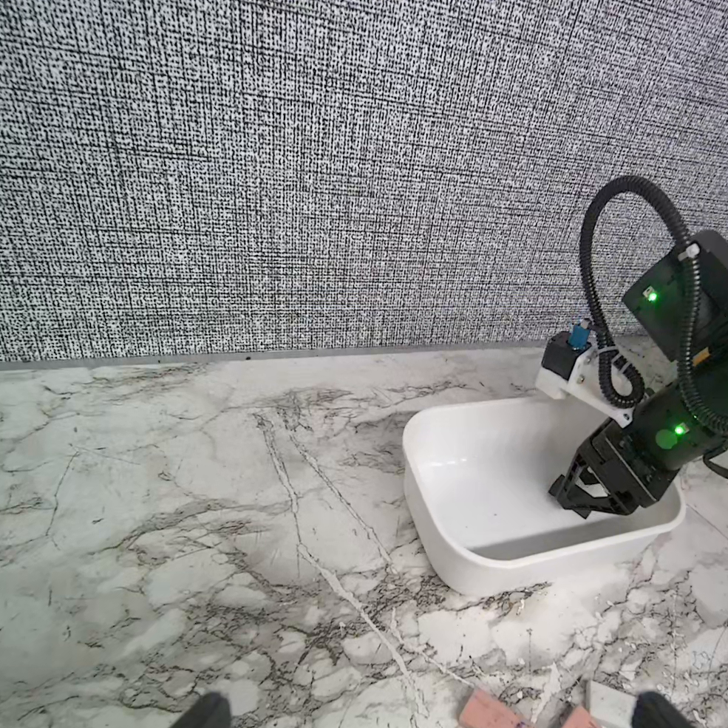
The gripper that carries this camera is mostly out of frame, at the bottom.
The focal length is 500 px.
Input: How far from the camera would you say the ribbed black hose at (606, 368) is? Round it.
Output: Depth: 0.37 m.
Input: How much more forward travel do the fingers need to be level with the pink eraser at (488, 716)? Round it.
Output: Roughly 0.15 m ahead of the tips.
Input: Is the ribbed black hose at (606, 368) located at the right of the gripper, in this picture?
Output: yes
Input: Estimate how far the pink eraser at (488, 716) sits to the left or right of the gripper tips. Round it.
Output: 0.04 m to the right or so.
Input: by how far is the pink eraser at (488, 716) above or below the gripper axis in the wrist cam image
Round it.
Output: Looks like 0.22 m down.
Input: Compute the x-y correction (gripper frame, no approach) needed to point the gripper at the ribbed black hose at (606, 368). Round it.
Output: Go 0.14 m to the right and 0.04 m down.
